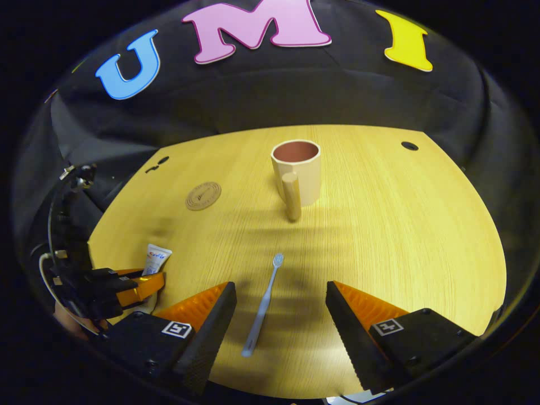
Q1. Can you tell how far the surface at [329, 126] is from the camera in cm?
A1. About 51.9 centimeters.

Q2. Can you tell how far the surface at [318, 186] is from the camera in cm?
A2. About 29.8 centimeters.

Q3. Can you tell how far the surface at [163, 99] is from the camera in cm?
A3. About 43.2 centimeters.

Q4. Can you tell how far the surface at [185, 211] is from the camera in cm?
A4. About 37.0 centimeters.

